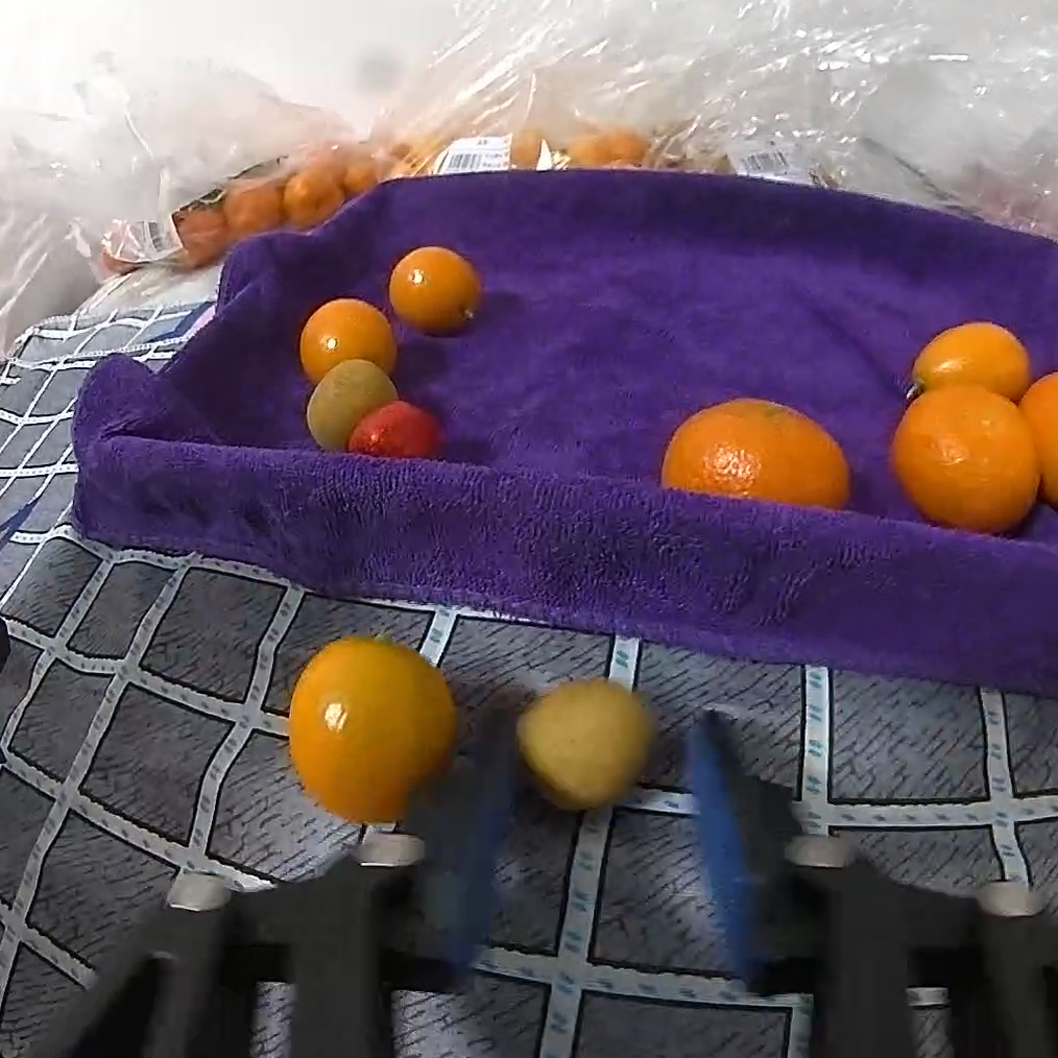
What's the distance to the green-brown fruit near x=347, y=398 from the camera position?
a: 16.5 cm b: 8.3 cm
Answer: a
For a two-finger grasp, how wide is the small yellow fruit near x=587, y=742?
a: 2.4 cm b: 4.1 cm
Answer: a
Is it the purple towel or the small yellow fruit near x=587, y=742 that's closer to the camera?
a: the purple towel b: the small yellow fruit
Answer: b
